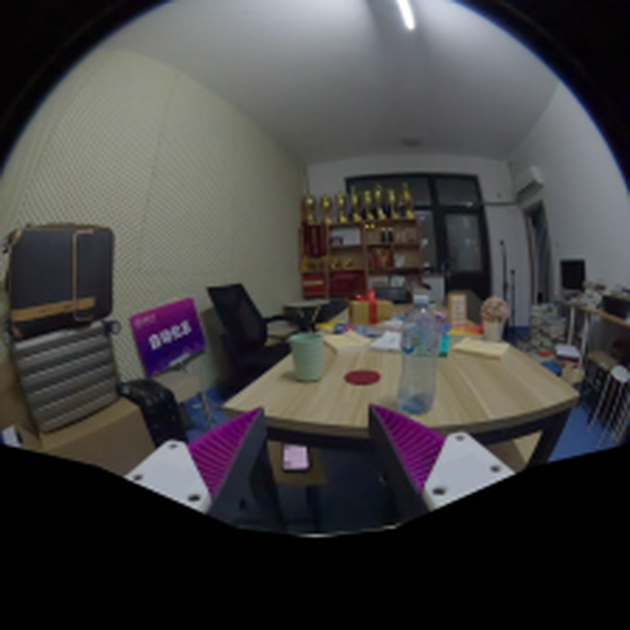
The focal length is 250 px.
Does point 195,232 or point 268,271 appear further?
point 268,271

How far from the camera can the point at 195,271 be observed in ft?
5.892

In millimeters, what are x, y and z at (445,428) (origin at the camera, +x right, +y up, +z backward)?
(227, -202, -352)

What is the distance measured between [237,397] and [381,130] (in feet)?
11.678

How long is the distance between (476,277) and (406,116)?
2637 mm

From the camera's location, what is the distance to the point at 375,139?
2.832 metres

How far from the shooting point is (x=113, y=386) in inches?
31.90

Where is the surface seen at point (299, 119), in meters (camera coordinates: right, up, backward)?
(-0.210, 2.396, -2.313)

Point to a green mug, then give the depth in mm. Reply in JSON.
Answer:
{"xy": [307, 355], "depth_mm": 586}

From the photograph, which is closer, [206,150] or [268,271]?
[206,150]

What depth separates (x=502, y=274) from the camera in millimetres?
3134

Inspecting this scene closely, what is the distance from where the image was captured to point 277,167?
288.8cm

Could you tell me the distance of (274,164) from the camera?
9.195 ft

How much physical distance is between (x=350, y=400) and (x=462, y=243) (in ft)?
12.498

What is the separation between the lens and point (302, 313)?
10.752ft

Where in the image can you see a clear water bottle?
[420,361]

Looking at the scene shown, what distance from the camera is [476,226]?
315.1 centimetres

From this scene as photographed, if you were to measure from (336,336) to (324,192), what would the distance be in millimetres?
3446

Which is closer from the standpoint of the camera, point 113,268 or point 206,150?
point 113,268
